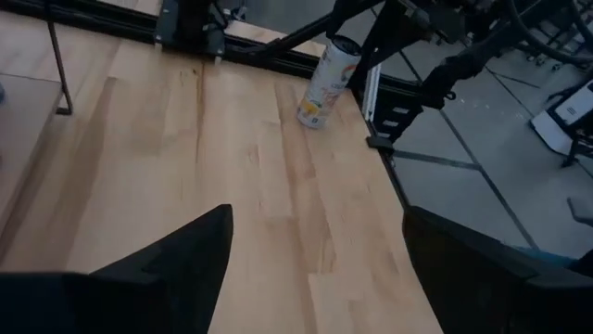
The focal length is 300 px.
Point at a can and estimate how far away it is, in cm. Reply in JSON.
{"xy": [340, 58], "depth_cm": 45.4}
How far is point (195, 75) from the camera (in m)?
0.54
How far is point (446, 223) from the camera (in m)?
0.09
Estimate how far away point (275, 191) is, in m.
0.43
